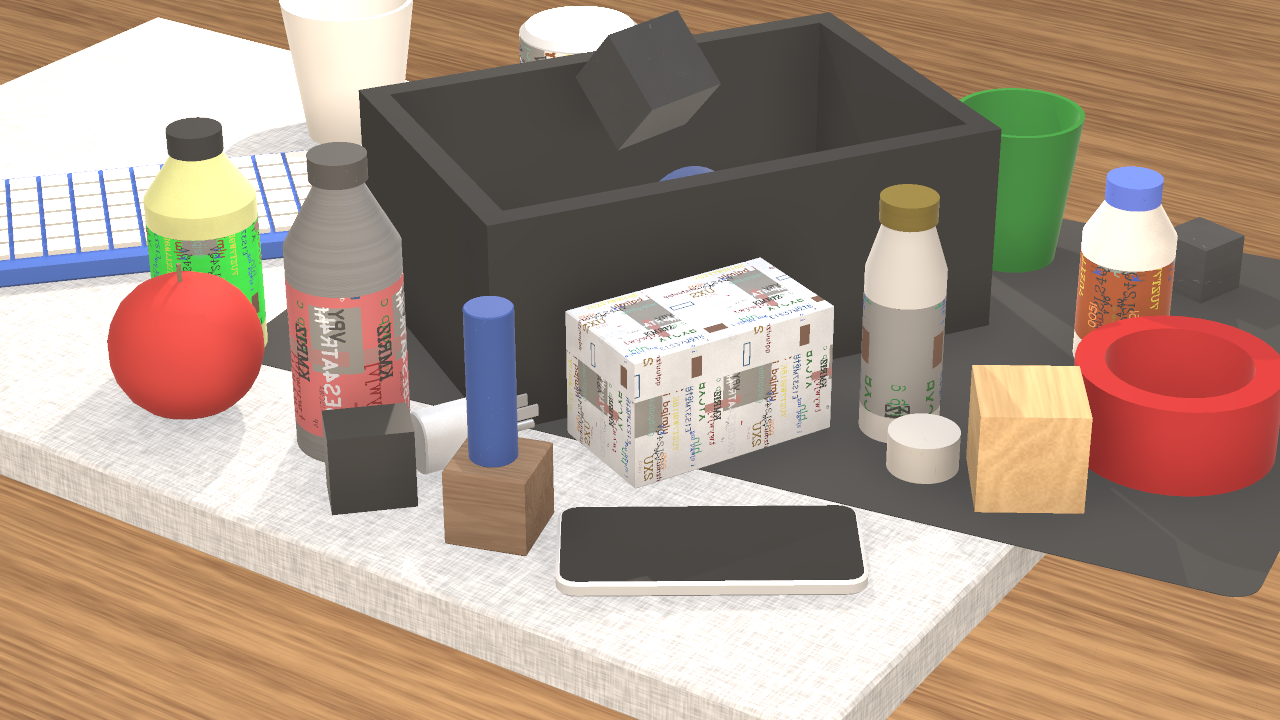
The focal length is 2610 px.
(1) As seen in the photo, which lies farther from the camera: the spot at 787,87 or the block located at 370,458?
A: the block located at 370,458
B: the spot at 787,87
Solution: B
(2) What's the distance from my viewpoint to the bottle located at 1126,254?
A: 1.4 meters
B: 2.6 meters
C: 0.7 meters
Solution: A
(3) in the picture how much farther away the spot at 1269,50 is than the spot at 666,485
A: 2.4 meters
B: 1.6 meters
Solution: A
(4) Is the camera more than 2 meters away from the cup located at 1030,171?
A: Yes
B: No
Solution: B
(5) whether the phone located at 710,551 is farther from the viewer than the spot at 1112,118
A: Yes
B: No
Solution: B
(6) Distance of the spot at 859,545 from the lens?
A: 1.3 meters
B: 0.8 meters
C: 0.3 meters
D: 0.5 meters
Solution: A
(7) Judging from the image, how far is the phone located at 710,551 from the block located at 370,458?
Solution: 0.2 meters.
